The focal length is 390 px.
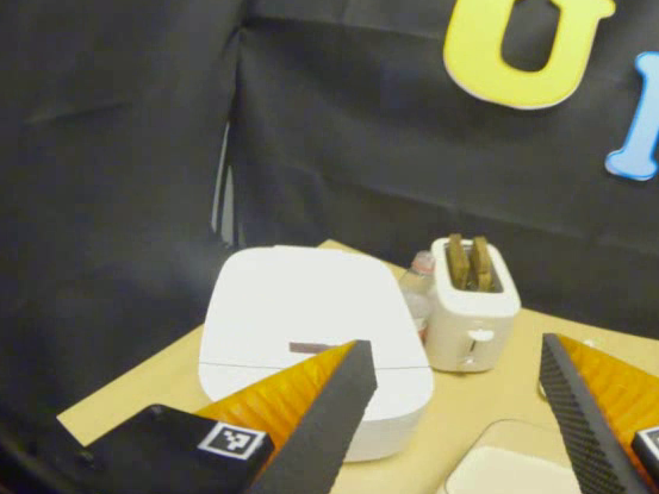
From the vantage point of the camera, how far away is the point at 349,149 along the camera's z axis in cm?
86.9

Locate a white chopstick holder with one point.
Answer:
[470,306]

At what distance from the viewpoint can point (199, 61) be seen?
0.792 meters

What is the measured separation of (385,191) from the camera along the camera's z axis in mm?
875

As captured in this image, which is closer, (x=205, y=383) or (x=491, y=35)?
(x=205, y=383)

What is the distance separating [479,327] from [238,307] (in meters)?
0.359

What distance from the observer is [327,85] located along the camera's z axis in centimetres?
82.3

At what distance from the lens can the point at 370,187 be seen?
89.1 cm

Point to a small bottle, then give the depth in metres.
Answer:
[417,282], 0.608 metres

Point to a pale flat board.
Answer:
(516, 491)

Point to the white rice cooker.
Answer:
(306, 341)

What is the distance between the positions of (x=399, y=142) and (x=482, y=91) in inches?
8.85

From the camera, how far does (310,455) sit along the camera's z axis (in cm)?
9.9

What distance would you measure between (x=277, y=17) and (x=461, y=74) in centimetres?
51.2

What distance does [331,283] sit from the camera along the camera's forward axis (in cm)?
57.4

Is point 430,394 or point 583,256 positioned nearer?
point 430,394

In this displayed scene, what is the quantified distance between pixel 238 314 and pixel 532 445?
1.583 feet

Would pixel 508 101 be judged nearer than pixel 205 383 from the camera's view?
No

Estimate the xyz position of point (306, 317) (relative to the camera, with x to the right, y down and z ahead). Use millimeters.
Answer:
(-35, 107, 510)

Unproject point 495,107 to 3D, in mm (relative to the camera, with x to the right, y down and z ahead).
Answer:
(328, -323, 669)

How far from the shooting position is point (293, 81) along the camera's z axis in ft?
2.813
